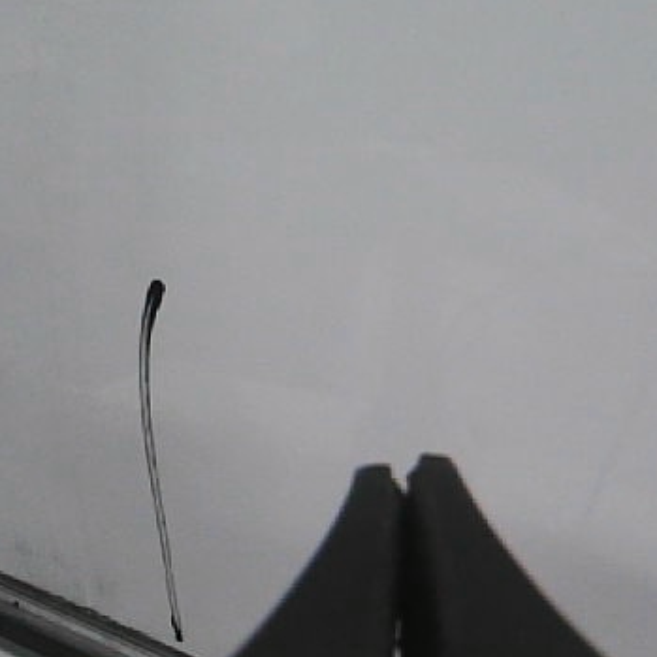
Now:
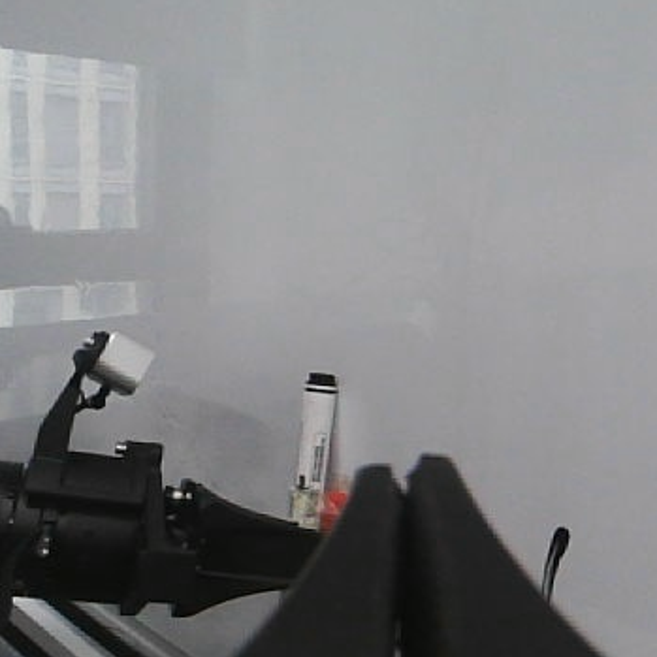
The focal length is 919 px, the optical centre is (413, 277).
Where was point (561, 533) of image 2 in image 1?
[156, 286]
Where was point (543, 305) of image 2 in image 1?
[120, 36]
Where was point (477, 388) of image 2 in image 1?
[57, 136]
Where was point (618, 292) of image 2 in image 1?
[198, 17]
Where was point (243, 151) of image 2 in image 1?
out of view
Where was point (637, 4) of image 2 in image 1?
out of view
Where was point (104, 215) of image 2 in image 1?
out of view
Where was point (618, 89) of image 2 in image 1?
out of view
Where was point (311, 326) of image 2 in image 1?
out of view
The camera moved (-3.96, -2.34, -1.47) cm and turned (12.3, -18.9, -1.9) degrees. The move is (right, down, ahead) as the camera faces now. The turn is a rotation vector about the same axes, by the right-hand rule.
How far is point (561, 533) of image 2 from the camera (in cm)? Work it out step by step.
Match in image 1: (156, 286)
Lens distortion: small
Corrected for the turn = (156, 286) rotated by (-12.3, 18.9, 1.9) degrees = (461, 481)
Shift in x = 461 - 561 = -100 px
Pixels from centre = 461 - 413 = 48 px
Depth = (focal length * move right - pixels from centre * move ahead) / shift = (919 * (-3.96) - 48 * (-1.47)) / (-100) = (-3639.24 - (-70.56)) / (-100) = -3568.68 / (-100) = 35.7 cm
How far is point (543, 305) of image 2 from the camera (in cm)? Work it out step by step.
Match in image 1: (120, 36)
Lens distortion: small
Corrected for the turn = (120, 36) rotated by (-12.3, 18.9, 1.9) degrees = (442, 242)
Shift in x = 442 - 543 = -101 px
Pixels from centre = 442 - 413 = 29 px
Depth = (focal length * move right - pixels from centre * move ahead) / shift = (919 * (-3.96) - 29 * (-1.47)) / (-101) = (-3639.24 - (-42.63)) / (-101) = -3596.61 / (-101) = 35.6 cm
